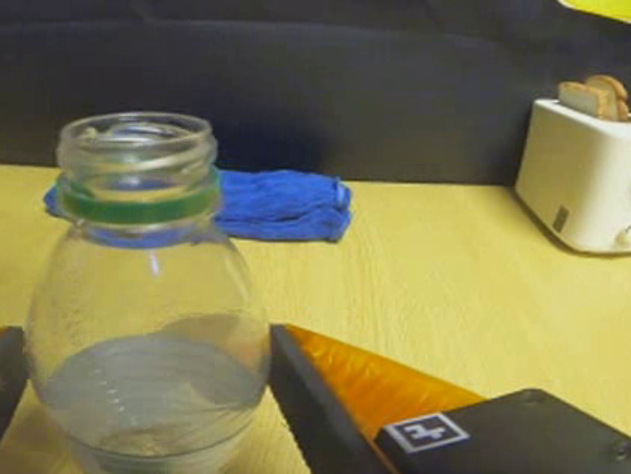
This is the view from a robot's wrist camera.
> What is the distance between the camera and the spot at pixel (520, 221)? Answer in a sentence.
Seen from the camera, the spot at pixel (520, 221) lies at a depth of 54.4 centimetres.
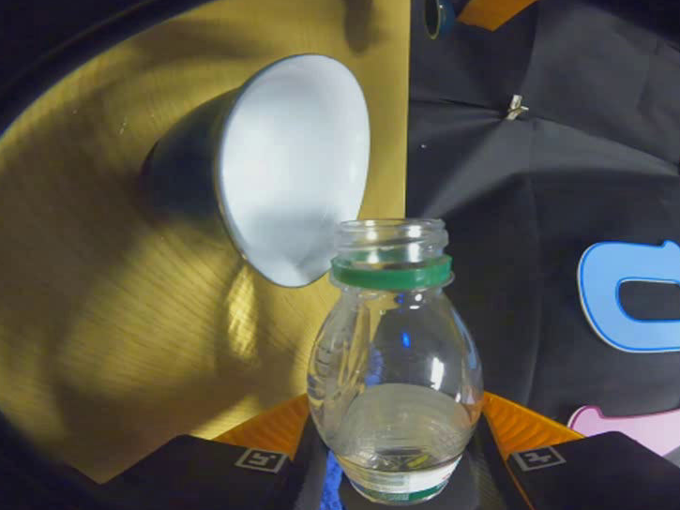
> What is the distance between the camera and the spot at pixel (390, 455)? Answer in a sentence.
Seen from the camera, the spot at pixel (390, 455) lies at a depth of 7.5 centimetres.
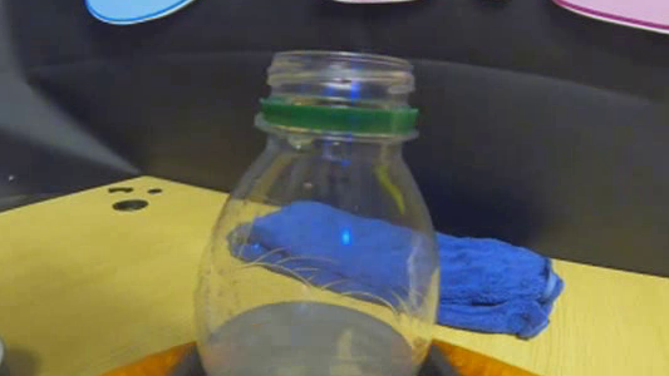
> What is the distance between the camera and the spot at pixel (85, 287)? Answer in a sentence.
Seen from the camera, the spot at pixel (85, 287) lies at a depth of 31.5 centimetres.
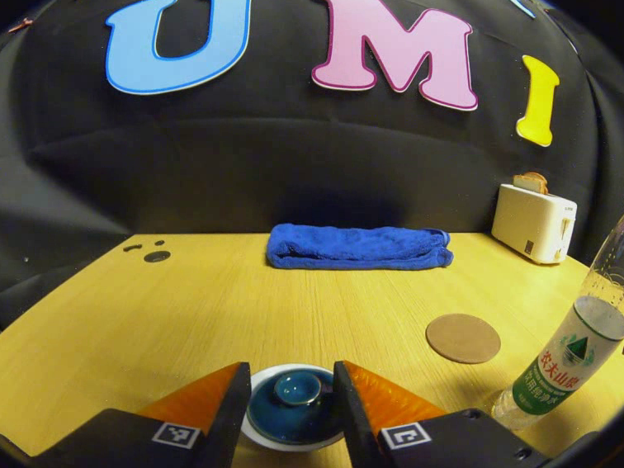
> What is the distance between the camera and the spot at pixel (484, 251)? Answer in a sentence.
Seen from the camera, the spot at pixel (484, 251) lies at a depth of 51.9 centimetres.
